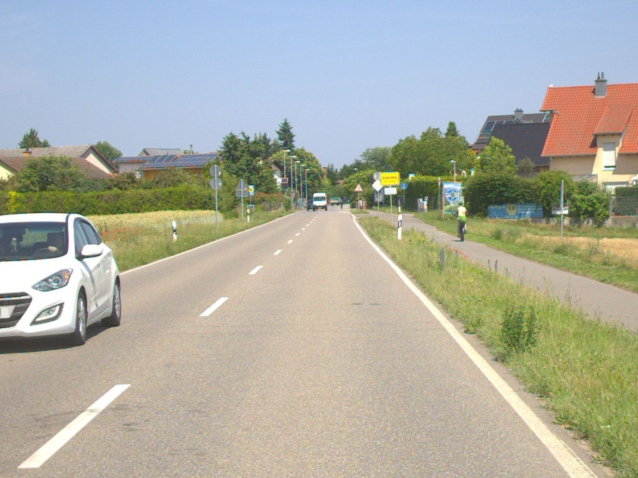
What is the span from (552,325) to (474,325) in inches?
58.8

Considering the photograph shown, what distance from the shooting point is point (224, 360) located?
1506 cm

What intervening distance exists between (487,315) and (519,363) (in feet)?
13.4

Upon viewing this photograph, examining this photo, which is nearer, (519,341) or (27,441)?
(27,441)

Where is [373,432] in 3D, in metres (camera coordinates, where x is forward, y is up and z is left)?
(10.36, -1.26, -0.36)

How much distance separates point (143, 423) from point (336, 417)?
1.35 metres

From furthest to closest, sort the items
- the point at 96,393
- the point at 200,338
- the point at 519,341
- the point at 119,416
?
the point at 200,338 > the point at 519,341 > the point at 96,393 > the point at 119,416

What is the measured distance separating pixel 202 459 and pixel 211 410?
211cm

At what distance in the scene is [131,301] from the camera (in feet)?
64.8

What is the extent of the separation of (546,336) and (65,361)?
4.74 metres

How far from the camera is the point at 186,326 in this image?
1903 cm

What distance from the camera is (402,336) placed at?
17639mm

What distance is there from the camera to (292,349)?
16.1 m

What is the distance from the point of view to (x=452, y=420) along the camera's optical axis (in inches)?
429

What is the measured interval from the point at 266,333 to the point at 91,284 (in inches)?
82.3

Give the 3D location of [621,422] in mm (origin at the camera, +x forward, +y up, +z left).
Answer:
(9544, -1105, -1828)

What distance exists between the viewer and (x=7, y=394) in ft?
41.6

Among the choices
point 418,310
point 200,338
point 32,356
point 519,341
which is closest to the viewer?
point 519,341

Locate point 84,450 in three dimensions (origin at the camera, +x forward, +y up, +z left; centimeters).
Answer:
(961, -127, 142)

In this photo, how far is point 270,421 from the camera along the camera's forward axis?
10.7m

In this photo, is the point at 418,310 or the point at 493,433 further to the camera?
the point at 418,310

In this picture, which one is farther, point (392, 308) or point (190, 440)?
point (392, 308)

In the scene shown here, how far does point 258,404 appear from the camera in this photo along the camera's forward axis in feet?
38.4
